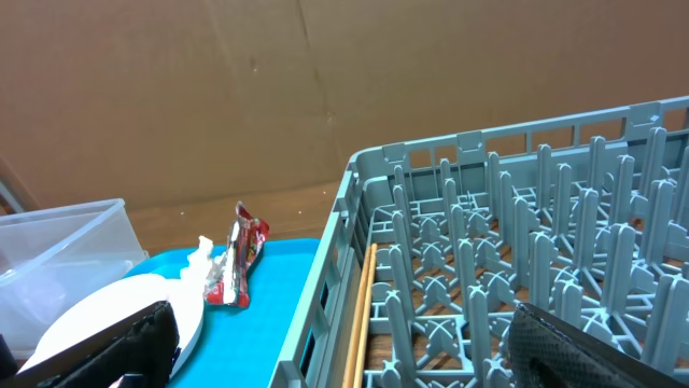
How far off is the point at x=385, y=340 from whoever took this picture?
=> 30.6 cm.
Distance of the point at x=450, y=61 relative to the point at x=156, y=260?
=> 52.5 cm.
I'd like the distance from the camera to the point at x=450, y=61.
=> 52.4 cm.
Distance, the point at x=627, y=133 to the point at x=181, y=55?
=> 64.6 cm.
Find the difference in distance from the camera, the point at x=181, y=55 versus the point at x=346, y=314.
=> 30.5 cm.
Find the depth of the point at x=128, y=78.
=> 62.6 cm.
